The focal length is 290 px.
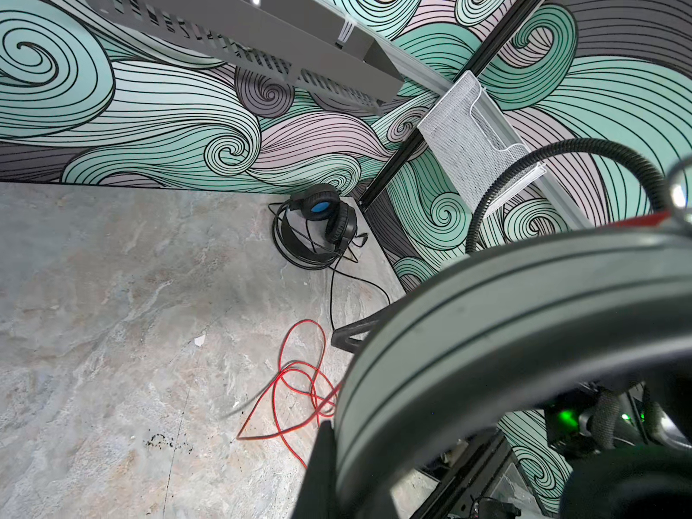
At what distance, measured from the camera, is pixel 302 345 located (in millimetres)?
570

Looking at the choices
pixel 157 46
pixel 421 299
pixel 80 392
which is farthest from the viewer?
pixel 157 46

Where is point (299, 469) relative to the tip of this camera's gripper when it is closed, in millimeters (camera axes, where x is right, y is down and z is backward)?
(-70, 259, -360)

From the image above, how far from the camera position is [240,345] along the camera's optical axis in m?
0.504

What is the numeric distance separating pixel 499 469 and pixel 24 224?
1015mm

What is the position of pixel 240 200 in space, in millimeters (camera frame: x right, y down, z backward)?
(-248, -127, -683)

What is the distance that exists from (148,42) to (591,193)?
81.5 cm

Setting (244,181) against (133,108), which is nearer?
(133,108)

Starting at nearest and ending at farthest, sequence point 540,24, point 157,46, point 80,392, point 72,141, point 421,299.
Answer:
point 421,299
point 80,392
point 157,46
point 72,141
point 540,24

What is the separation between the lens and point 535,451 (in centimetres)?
71.1

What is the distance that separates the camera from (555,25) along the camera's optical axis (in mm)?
618

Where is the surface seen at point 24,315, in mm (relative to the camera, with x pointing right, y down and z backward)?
(-422, 68, -369)

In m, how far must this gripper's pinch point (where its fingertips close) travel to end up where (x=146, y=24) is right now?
0.378

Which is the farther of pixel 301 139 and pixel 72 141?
pixel 301 139

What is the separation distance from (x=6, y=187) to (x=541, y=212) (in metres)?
0.976

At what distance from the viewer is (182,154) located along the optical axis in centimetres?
57.5

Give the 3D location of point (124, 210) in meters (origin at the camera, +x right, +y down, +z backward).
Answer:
(-0.399, -0.081, -0.517)

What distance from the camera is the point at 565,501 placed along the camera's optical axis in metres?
0.138

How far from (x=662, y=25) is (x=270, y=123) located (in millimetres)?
709

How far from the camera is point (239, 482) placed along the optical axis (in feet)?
1.317

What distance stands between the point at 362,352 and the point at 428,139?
0.739 metres

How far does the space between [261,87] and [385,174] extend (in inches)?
18.84

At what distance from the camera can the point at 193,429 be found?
15.94 inches

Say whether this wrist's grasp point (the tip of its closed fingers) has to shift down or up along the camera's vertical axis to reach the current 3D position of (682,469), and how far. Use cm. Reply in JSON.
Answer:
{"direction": "down", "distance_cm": 3.5}

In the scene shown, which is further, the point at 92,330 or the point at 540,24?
the point at 540,24

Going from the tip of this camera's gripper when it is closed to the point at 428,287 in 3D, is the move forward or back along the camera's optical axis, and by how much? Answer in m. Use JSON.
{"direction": "back", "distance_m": 0.025}

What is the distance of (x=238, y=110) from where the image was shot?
563 millimetres
